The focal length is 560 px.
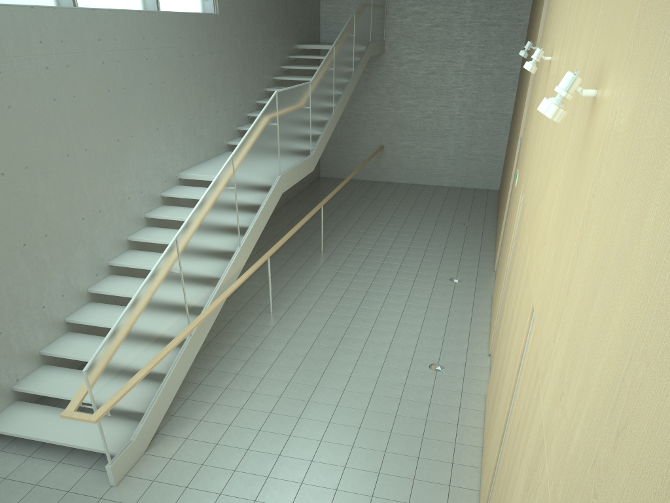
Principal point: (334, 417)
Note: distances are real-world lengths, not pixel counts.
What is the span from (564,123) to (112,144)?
5.40 metres

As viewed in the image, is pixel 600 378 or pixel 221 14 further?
pixel 221 14

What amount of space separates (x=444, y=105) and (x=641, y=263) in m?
14.1

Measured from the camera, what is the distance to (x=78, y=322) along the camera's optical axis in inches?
243

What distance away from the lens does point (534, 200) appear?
4214 millimetres

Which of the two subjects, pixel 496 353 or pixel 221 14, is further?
pixel 221 14

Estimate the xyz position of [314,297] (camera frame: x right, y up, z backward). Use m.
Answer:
(-0.31, 1.81, -8.38)

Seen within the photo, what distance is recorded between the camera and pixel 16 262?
5.43m

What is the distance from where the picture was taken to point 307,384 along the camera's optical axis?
20.9 feet

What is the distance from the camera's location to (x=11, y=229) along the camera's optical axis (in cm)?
531

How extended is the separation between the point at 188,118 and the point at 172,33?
3.34 ft

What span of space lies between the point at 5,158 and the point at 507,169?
879 cm

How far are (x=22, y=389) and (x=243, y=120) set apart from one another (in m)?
6.71

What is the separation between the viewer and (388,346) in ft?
23.5

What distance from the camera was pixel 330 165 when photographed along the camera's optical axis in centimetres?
1474

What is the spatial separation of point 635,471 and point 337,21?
15.0m

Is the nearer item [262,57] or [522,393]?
[522,393]

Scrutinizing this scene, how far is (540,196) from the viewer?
153 inches

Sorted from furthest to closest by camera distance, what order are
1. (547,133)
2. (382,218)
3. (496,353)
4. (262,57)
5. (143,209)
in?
(382,218)
(262,57)
(143,209)
(496,353)
(547,133)

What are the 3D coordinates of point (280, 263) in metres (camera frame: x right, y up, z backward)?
(-0.94, 2.65, -9.54)

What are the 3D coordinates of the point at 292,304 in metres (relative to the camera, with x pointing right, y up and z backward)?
(-0.62, 1.66, -8.15)

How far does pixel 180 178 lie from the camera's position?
8.06 meters

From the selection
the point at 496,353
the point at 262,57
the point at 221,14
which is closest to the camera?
the point at 496,353
